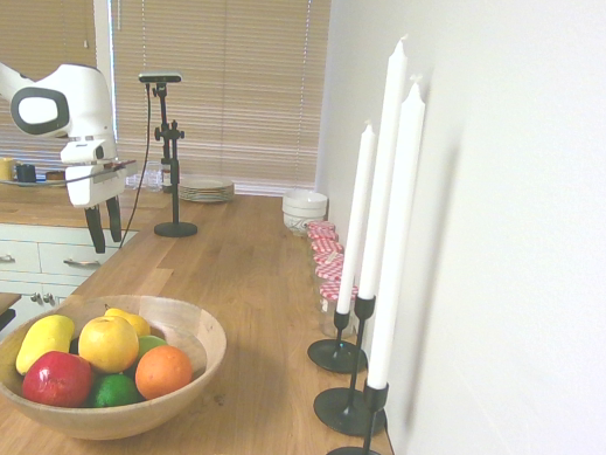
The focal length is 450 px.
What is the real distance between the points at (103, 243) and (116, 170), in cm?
16.9
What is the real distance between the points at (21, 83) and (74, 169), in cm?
26.4
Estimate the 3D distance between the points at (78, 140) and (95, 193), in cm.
10.3
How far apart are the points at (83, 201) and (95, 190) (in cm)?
3.7
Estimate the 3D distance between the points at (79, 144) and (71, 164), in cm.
4.5
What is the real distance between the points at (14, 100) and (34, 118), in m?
0.048
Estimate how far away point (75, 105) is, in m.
0.823
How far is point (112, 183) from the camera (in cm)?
92.2
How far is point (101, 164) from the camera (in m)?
0.843
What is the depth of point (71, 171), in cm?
80.6
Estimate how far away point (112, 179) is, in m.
0.923
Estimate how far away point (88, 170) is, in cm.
80.3
